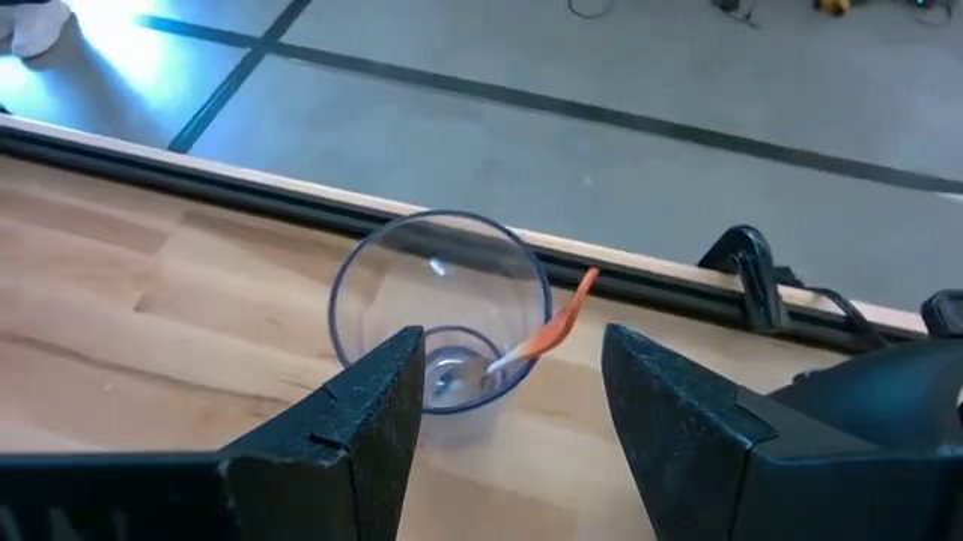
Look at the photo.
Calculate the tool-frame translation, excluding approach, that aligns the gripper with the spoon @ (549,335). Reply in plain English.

Move 1.6 cm right and 3.1 cm down.

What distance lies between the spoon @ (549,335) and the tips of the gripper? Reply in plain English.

7.6 cm.

